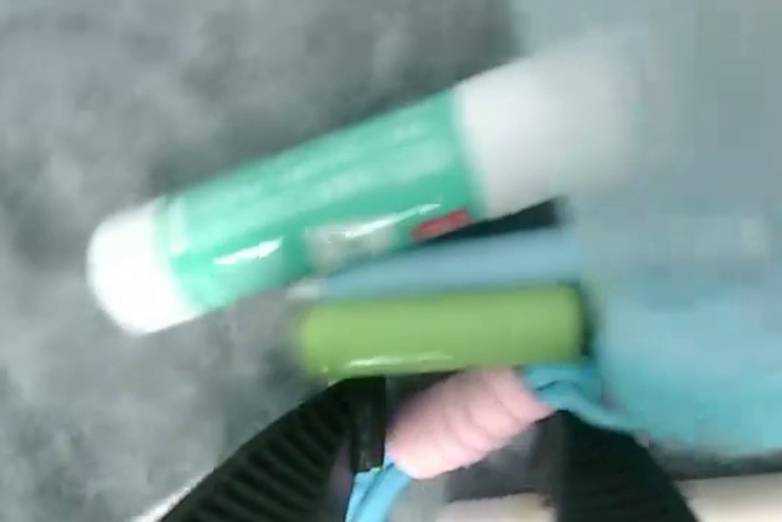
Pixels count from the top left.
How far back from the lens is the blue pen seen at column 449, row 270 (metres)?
0.112 metres
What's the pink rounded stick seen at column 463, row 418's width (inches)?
0.6 inches
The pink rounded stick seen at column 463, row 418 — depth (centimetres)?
12.1 centimetres
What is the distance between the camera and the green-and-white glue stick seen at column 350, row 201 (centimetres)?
10.1 centimetres
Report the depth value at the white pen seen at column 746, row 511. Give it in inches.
4.9 inches
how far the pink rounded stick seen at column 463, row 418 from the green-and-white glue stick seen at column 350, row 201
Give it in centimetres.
4.7 centimetres
